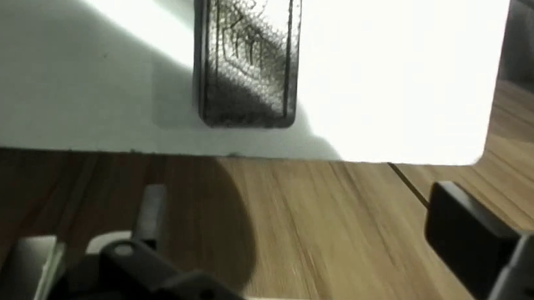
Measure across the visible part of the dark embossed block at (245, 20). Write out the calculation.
Physical size ≈ 5.8 cm
Edges: (194, 19), (300, 22)
Size in pixels = √((300 - 194)² + (22 - 19)²) = 106 px
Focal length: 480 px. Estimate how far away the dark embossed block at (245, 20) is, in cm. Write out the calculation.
Distance from the camera = focal length × physical size / size in pixels = 480 × 5.8 / 106 = 26.3 cm
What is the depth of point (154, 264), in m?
0.108
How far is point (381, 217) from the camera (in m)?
0.553
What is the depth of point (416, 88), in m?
0.278
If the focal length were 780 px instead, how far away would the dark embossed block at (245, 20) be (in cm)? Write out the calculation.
Distance from the camera = focal length × physical size / size in pixels = 780 × 5.8 / 106 = 42.7 cm
